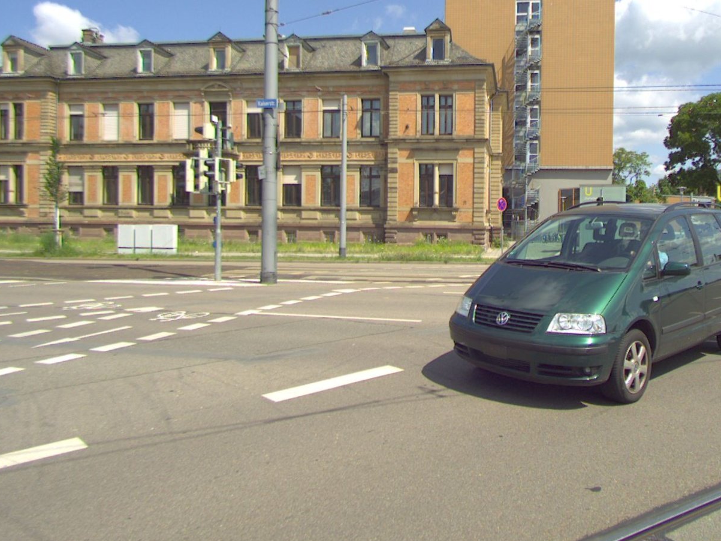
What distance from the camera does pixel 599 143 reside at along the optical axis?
5868 centimetres

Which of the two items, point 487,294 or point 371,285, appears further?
point 371,285

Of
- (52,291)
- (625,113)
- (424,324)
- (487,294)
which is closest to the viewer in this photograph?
(487,294)

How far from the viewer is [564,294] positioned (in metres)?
5.03

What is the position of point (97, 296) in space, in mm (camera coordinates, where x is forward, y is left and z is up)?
(13046, 5375, -490)

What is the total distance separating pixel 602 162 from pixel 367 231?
3333 centimetres

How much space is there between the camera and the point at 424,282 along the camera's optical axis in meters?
16.6

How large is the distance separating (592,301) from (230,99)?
37.8 metres

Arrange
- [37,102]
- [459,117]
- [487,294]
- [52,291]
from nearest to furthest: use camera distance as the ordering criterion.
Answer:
[487,294] < [52,291] < [459,117] < [37,102]

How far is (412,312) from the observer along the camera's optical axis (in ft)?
32.8

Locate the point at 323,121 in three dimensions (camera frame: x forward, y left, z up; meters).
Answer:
(38.48, 2.33, 9.30)

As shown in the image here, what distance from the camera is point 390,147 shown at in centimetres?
3617

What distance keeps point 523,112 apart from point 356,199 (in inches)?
1140

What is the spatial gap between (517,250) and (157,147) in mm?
38739

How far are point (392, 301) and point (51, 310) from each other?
6.00 m

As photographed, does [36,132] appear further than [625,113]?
Yes

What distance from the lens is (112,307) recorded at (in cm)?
1117

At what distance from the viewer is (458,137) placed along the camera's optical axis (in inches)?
1375

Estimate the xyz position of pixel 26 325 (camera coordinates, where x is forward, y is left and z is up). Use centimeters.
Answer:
(957, 494, -77)

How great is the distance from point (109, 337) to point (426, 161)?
2921cm

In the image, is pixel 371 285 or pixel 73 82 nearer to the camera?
pixel 371 285

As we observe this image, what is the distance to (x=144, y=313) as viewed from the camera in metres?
10.4

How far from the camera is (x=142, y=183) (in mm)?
43581
